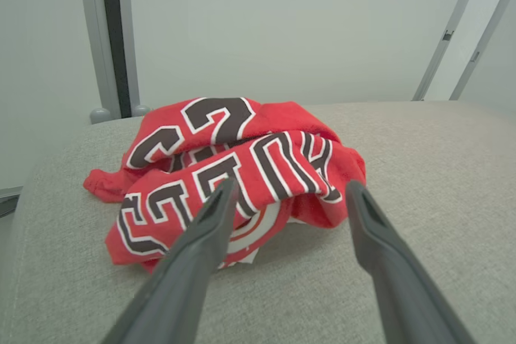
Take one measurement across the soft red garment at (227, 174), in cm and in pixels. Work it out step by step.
Physical span ≈ 14.3 cm
Edge pixels: (119, 214), (335, 135)
Apparent span = √((335 − 119)² + (214 − 135)²) = 230 px
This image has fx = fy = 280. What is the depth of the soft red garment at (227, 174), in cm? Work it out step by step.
Distance from the camera = focal length × physical span ÷ apparent span = 280 × 14.3 ÷ 230 = 17.4 cm
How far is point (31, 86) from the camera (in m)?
0.485
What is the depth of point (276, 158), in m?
0.150
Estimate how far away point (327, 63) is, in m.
0.817
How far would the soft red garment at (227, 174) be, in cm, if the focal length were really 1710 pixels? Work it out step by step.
Distance from the camera = focal length × physical span ÷ apparent span = 1710 × 14.3 ÷ 230 = 106.3 cm
